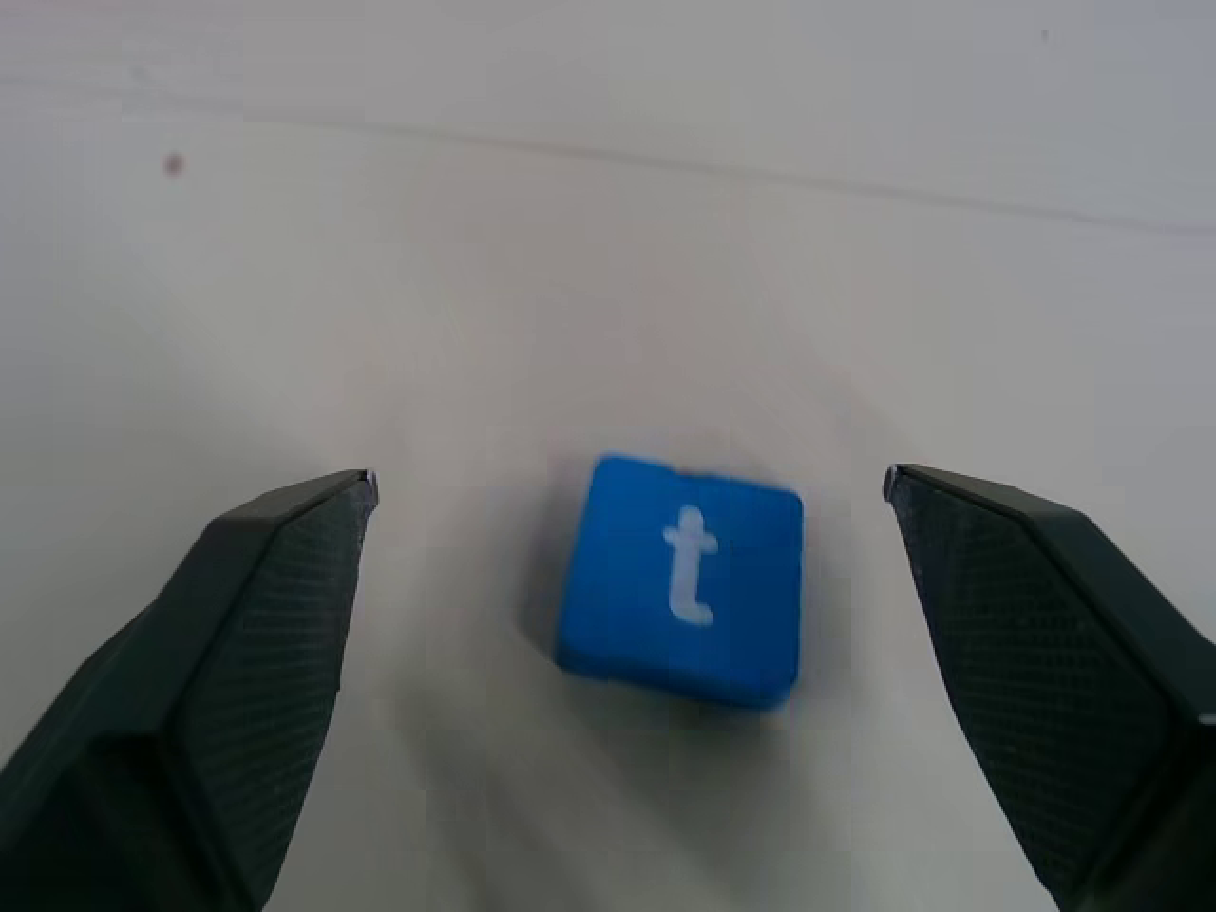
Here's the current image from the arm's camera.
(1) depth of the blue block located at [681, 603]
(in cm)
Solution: 10.2 cm.
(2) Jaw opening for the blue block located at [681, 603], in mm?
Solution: 32 mm.
